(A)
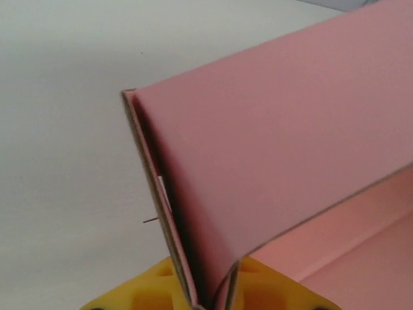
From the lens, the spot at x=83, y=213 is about twenty-five centimetres away.
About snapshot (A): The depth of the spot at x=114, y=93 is thirty-one centimetres.
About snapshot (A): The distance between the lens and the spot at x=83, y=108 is twenty-nine centimetres.
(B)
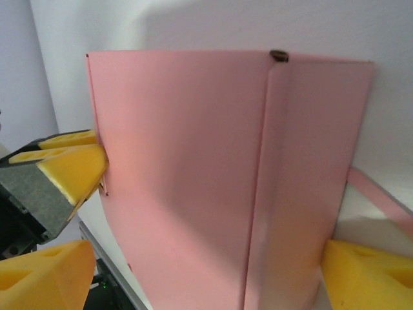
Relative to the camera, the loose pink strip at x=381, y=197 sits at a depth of eight centimetres.
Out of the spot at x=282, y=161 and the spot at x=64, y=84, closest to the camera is the spot at x=282, y=161.
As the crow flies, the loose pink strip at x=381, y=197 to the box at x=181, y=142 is seven centimetres.
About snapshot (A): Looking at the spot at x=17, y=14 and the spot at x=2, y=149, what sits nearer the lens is the spot at x=2, y=149.
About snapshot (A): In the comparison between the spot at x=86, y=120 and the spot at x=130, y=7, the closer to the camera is the spot at x=86, y=120.
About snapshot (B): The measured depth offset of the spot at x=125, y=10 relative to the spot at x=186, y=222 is nine centimetres.
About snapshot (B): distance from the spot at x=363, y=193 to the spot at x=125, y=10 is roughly twenty centimetres
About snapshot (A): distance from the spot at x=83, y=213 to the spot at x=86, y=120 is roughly nine centimetres
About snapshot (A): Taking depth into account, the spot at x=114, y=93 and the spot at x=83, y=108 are four centimetres apart.
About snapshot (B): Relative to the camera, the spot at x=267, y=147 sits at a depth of six centimetres.
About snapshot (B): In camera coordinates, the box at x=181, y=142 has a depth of nine centimetres.
